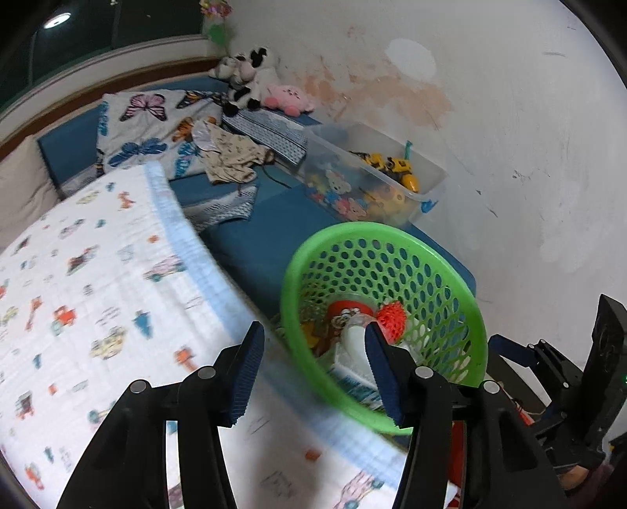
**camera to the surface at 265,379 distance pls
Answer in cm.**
18.5 cm

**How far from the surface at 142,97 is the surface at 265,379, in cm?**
111.1 cm

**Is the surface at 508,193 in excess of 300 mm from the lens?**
Yes

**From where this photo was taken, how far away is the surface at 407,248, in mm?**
341 mm

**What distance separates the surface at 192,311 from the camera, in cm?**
20.7 cm

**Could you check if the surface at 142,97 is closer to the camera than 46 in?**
Yes

